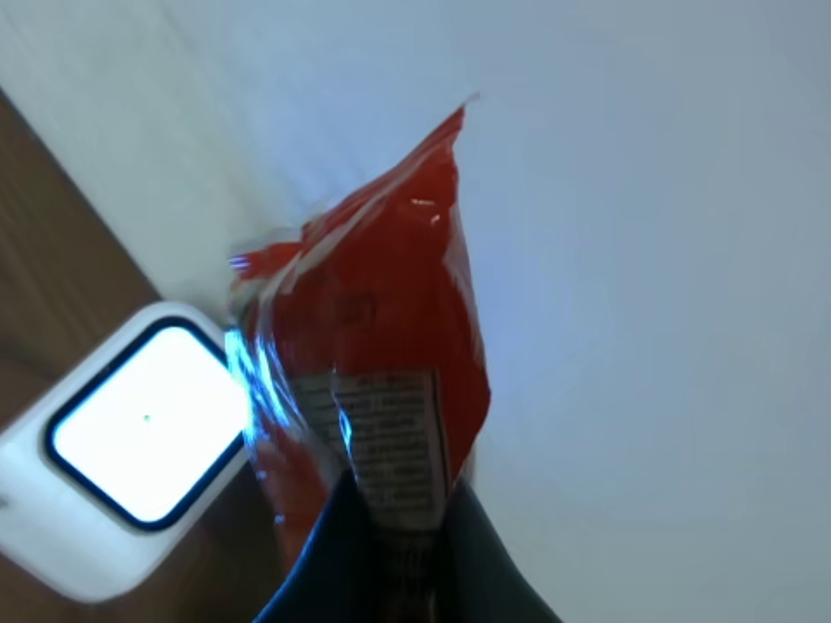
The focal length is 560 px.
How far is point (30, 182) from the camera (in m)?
0.33
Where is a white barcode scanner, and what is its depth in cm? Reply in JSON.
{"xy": [82, 492], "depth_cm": 23.5}
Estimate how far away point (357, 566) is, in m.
0.07
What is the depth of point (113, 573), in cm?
24.4
